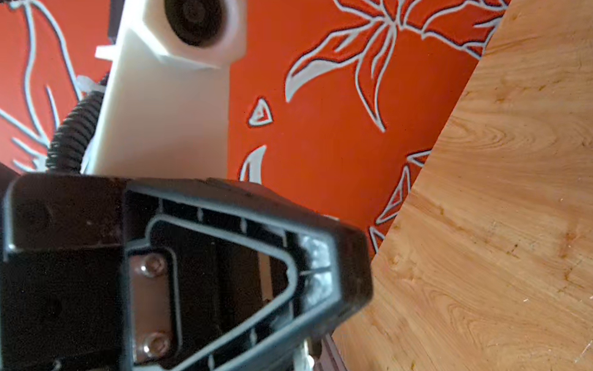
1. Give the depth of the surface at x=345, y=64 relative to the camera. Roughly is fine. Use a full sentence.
The surface at x=345, y=64 has a depth from the camera of 26 in.
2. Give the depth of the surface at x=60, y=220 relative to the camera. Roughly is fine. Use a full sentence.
The surface at x=60, y=220 has a depth from the camera of 5 in.
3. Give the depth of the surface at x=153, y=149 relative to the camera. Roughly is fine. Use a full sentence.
The surface at x=153, y=149 has a depth from the camera of 6 in.
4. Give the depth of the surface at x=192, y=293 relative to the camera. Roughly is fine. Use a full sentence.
The surface at x=192, y=293 has a depth from the camera of 5 in.
